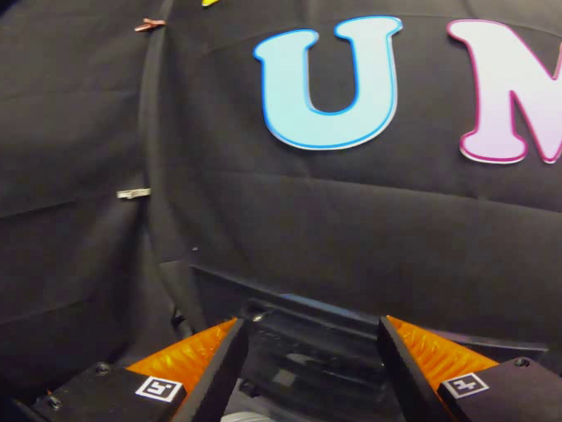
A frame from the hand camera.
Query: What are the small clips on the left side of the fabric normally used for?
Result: Holding cloth or paper together
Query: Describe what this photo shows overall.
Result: A gripper with two orange and black fingers, each carrying a square black-and-white marker, points toward a dark area in front of hanging black cloth. Large colorful letters are attached to the cloth, and small clips hold it at the left. A black, ridged object sits behind the fingers, and part of something white shows at the bottom edge.
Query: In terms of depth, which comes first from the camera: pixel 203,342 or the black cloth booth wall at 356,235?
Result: Pixel 203,342
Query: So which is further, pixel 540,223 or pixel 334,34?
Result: Pixel 334,34
